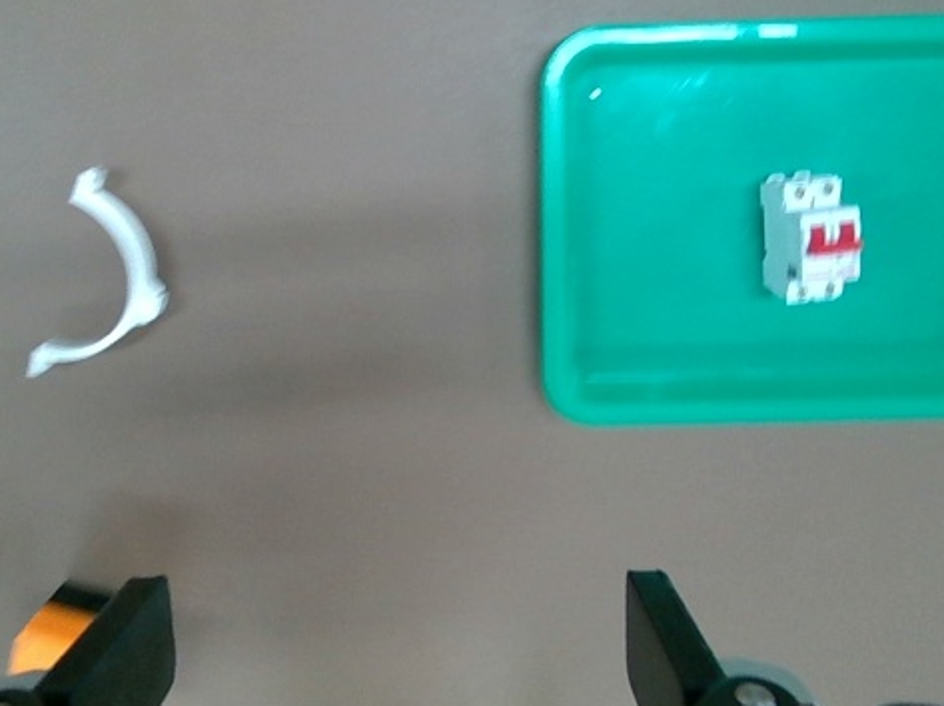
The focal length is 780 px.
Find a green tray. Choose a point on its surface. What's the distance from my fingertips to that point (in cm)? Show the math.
Where the fingertips would meet: pixel (399, 587), depth ≈ 16.4 cm
Green tray: pixel (939, 114), depth ≈ 50.5 cm
Forward = object depth - fingertip depth = 50.5 - 16.4 = 34.1 cm
Right of the fingertips ≈ 33.4 cm
Down from the fingertips ≈ -18.6 cm
Distance = sqrt(forward^2 + right^2 + down^2) = sqrt(34.1^2 + 33.4^2 + (-18.6)^2) = 51.2 cm
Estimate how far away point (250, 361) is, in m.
0.559
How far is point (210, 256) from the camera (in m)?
0.540
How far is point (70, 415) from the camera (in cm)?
57.2
